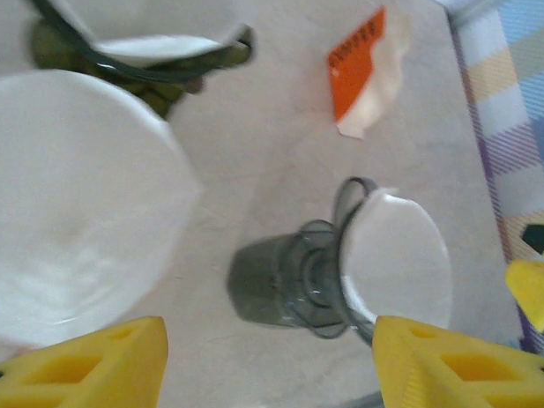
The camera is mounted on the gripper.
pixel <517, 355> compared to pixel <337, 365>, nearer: Pixel <517, 355>
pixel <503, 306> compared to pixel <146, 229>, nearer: Pixel <146, 229>
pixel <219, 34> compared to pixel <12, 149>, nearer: Pixel <12, 149>
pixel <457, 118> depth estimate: 68.7 cm
